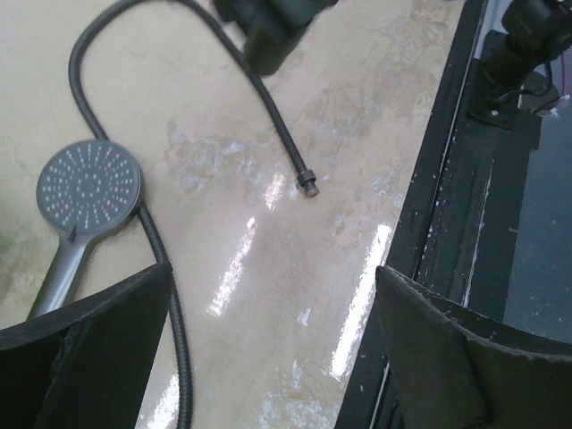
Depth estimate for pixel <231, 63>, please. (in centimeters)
About 52.5 centimetres.
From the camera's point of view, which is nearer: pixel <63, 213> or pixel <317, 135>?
Pixel <63, 213>.
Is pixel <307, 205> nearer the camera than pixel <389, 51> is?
Yes.
